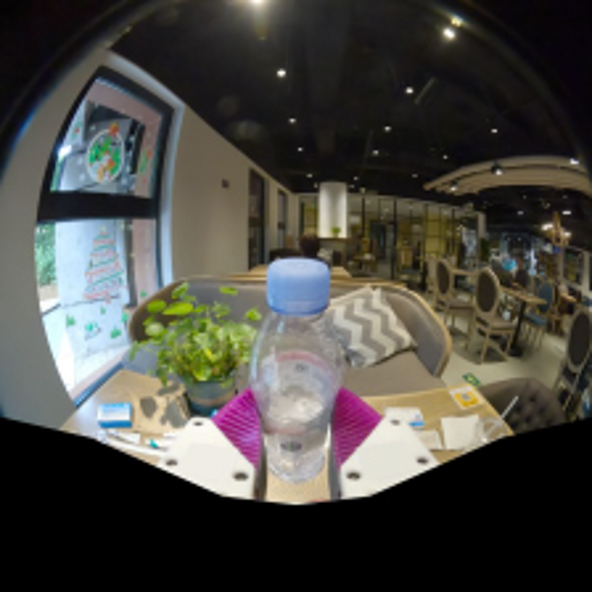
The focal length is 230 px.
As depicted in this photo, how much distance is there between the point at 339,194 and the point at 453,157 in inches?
109.26

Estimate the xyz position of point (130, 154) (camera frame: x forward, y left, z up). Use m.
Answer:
(1.042, 1.173, 0.987)

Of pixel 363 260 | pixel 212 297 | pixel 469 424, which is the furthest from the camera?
pixel 363 260

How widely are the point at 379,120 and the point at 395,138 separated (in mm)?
656

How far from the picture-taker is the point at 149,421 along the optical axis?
0.386m

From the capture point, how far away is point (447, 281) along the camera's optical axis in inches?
94.19

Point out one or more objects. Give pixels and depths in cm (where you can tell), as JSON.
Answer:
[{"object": "green plant", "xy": [196, 336], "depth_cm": 43.1}, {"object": "clear bottle", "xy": [297, 371]}, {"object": "table", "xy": [424, 403], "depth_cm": 50.5}]

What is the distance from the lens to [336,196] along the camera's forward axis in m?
4.910

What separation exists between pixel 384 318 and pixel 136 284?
167.9cm

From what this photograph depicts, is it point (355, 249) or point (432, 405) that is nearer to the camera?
point (432, 405)

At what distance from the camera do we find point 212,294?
4.866 feet

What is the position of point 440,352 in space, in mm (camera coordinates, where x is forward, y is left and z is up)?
(970, -714, -291)

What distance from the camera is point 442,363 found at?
0.944m

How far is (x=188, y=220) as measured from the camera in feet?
6.091

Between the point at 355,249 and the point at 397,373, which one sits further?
the point at 355,249

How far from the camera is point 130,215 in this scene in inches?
47.88

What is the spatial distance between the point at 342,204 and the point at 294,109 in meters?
3.011

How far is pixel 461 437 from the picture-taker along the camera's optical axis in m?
0.345
